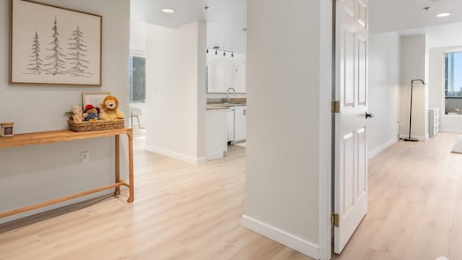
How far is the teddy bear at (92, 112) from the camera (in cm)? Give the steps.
Opposite edges: (83, 112), (100, 112)
Real span: about 16.7 cm
Span in pixels = 100 - 83 = 17 px
Focal length: about 280 px
Depth = focal length * real span / span in pixels = 280 * 16.7 / 17 = 275.1 cm
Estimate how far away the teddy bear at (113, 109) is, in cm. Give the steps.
Opposite edges: (112, 95), (112, 120)
Real span: about 26.3 cm
Span in pixels = 120 - 95 = 25 px
Depth = focal length * real span / span in pixels = 280 * 26.3 / 25 = 294.6 cm
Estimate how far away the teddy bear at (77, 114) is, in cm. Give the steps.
Opposite edges: (77, 105), (77, 122)
Real span: about 16.6 cm
Span in pixels = 122 - 105 = 17 px
Depth = focal length * real span / span in pixels = 280 * 16.6 / 17 = 273.4 cm
